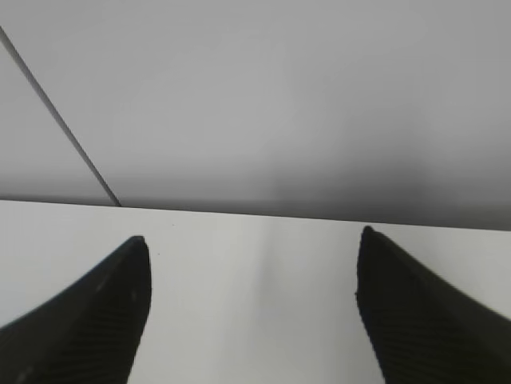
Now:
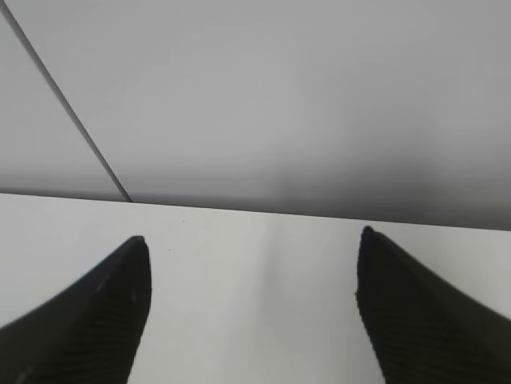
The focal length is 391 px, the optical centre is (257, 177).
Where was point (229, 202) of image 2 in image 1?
[222, 205]
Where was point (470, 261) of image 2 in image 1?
[466, 260]
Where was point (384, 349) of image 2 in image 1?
on the gripper
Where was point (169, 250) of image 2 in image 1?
[162, 255]
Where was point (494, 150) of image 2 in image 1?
[488, 149]
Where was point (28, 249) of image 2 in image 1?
[14, 257]
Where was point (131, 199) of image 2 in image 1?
[120, 204]
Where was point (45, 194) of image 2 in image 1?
[31, 200]
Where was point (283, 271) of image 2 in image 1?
[280, 274]
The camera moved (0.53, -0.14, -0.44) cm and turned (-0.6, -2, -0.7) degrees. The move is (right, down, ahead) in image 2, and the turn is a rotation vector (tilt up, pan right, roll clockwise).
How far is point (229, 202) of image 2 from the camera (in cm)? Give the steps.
Same point in image 1: (222, 205)
Lens distortion: small
With the camera's turn undone = (222, 205) rotated by (0.6, 2, 0.7) degrees = (235, 200)
Parallax in x = 235 − 229 = 6 px, too small to triangulate
Depth ≈ 33.5 cm
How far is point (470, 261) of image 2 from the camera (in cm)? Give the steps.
Same point in image 1: (466, 260)
Lens distortion: small
With the camera's turn undone = (466, 260) rotated by (0.6, 2, 0.7) degrees = (482, 260)
Parallax in x = 482 − 470 = 12 px
Pixels from centre = 482 − 257 = 225 px
Depth = (focal length × move right − pixels from centre × move ahead) ÷ parallax = (391 × 0.53 − 225 × (-0.44)) ÷ 12 = (207.23 − (-99)) ÷ 12 = 306.23 ÷ 12 = 25.5 cm
